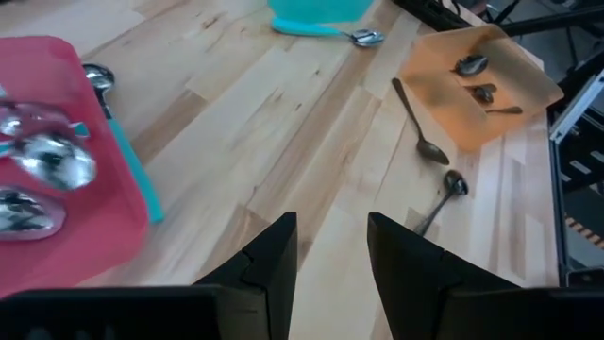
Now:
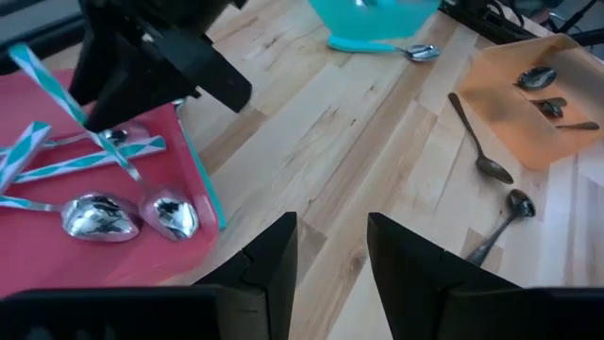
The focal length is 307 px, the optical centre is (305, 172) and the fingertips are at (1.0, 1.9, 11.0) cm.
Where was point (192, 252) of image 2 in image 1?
[124, 248]
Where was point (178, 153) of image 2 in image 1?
[104, 141]
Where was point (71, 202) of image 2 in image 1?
out of view
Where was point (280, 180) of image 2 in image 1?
[223, 167]
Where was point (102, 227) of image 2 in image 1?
[15, 225]
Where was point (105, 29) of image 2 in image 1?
out of view
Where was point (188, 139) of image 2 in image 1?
[116, 126]
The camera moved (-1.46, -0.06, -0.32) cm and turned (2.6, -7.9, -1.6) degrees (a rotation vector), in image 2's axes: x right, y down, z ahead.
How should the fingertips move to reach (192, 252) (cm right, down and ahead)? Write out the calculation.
Same point in image 1: (124, 248)
Lens distortion: small
Without the rotation = (124, 248) rotated by (-2.6, 7.9, 1.6) degrees = (173, 253)
Disparity in x = 173 - 192 = -19 px
Pixels from centre = 173 - 305 = -132 px
Depth = (focal length × move right - pixels from centre × move ahead) / disparity = (307 × (-1.46) - (-132) × (-0.32)) / (-19) = (-448.22 - 42.24) / (-19) = -490.46 / (-19) = 25.8 cm
Right of the camera = (x - centre x) × depth / focal length = (192 - 305) × 25.8 / 307 = -9.5 cm
Down from the camera = (y - centre y) × depth / focal length = (252 - 172) × 25.8 / 307 = 6.7 cm
Offset = (right, down, depth) - fingertips = (-9.5, 6.7, 25.8) - (1.0, 1.9, 11.0) = (-10.5, 4.8, 14.8) cm
Would closing now pinch that exact spot? no
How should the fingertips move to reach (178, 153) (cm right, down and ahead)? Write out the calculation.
Same point in image 1: (104, 141)
Lens distortion: small, but there's too little parallax to triangulate reliably
Depth ≈ 29.6 cm
Right of the camera = (x - centre x) × depth / focal length = (178 - 305) × 29.6 / 307 = -12.2 cm
Down from the camera = (y - centre y) × depth / focal length = (153 - 172) × 29.6 / 307 = -1.8 cm
Offset = (right, down, depth) - fingertips = (-12.2, -1.8, 29.6) - (1.0, 1.9, 11.0) = (-13.2, -3.7, 18.6) cm
Would closing now pinch that exact spot? no
